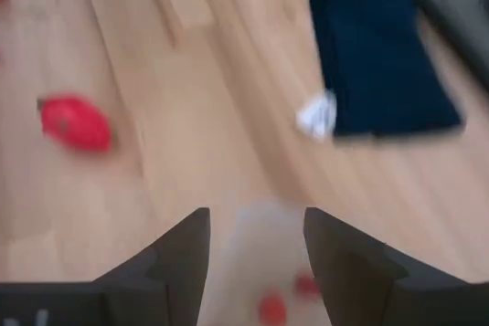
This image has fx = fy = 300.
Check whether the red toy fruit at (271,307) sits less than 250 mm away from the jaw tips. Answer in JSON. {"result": true}
